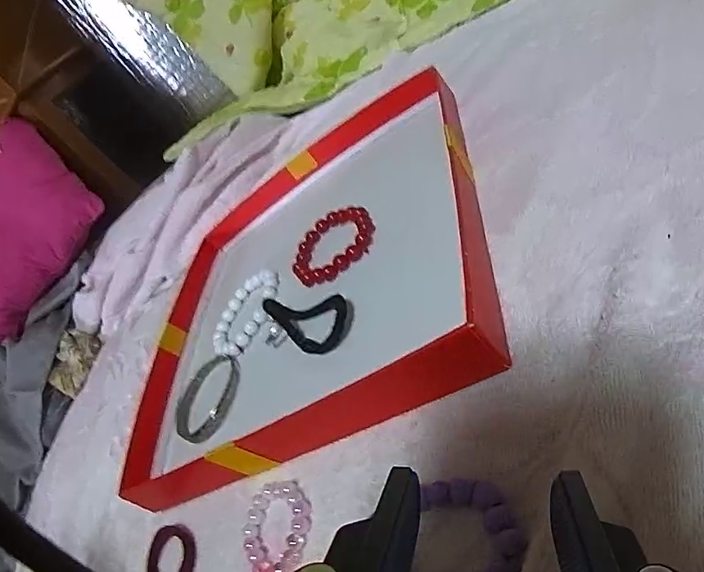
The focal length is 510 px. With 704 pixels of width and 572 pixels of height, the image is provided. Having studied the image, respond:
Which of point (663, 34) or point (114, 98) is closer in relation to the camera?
point (663, 34)

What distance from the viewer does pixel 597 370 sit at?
152 mm

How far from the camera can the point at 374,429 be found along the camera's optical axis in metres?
0.205

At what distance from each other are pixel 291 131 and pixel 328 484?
0.532m

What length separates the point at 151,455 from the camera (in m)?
0.322

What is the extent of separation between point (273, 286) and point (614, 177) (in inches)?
8.70

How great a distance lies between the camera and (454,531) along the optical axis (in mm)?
150

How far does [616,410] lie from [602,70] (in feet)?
0.772

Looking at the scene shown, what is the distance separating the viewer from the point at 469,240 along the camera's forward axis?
20.5 cm

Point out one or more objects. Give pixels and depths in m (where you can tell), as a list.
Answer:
- pink bead bracelet (279, 531)
- red box (340, 421): 0.203 m
- purple bracelet (480, 547)

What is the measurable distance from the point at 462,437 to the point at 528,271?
0.078 meters

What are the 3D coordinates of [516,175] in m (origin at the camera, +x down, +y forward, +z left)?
(-0.060, 0.252, -0.084)

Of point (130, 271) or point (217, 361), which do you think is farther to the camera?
point (130, 271)

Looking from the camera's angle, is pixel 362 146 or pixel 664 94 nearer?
pixel 664 94

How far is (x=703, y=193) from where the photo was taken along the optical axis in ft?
0.551

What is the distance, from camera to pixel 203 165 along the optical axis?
654 millimetres

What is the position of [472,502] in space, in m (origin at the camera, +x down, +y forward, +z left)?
(0.072, 0.152, -0.038)

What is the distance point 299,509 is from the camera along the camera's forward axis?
20.5 cm
